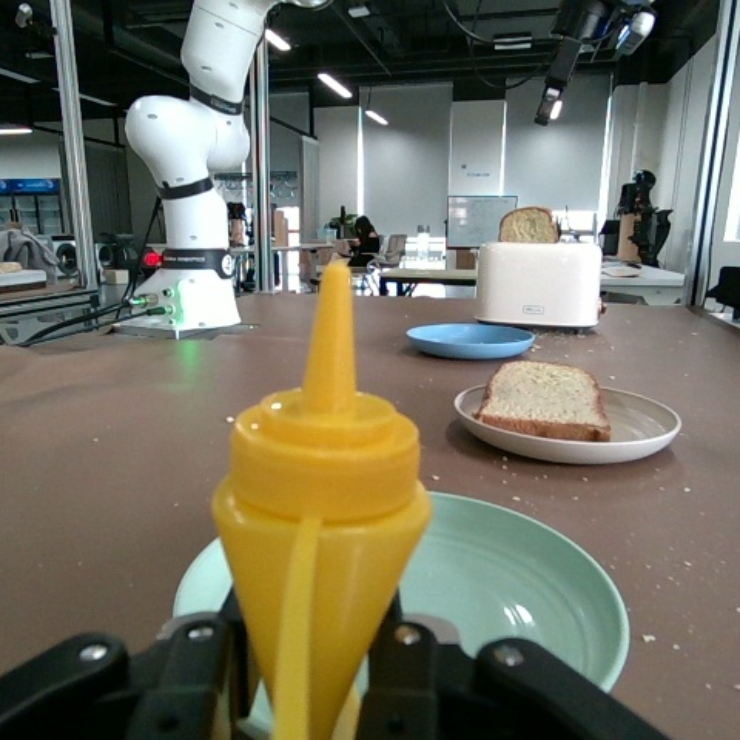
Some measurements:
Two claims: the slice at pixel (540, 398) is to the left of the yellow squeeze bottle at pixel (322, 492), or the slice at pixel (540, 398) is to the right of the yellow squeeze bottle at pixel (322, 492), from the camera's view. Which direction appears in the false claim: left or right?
left
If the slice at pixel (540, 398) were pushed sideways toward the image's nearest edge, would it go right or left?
right
